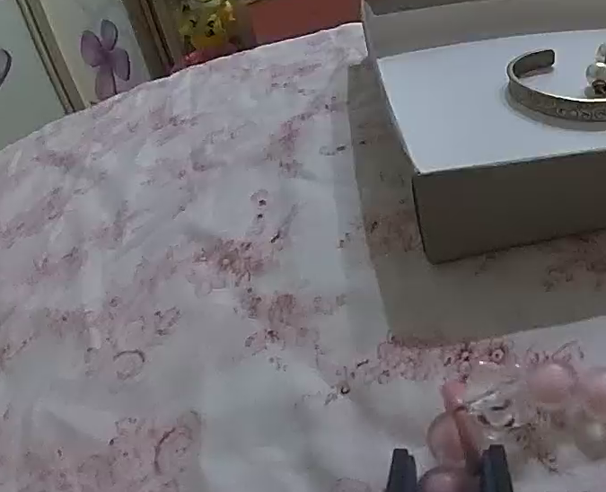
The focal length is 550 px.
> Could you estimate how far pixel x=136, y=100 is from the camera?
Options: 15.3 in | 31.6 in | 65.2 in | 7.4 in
15.3 in
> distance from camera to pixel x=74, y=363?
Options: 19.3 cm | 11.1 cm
19.3 cm
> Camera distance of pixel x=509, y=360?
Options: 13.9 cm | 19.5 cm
13.9 cm
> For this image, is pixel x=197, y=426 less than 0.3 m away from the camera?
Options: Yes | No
Yes
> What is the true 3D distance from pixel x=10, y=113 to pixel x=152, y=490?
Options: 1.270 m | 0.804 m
1.270 m
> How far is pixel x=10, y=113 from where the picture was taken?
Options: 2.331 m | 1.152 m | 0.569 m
1.152 m
